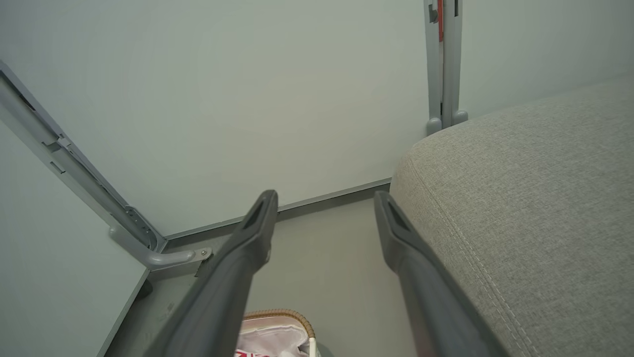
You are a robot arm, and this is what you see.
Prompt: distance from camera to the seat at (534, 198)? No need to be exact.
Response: 23 centimetres

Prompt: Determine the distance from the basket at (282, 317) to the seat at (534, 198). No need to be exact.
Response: 42 centimetres

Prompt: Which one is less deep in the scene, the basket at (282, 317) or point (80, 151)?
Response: the basket at (282, 317)

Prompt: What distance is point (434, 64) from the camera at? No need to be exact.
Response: 59 centimetres

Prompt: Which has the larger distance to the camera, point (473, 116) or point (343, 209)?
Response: point (343, 209)

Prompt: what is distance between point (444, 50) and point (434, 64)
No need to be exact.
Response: 4 centimetres

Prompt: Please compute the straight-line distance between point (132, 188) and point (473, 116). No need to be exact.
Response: 103 centimetres

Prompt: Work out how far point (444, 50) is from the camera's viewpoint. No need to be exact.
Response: 58 centimetres

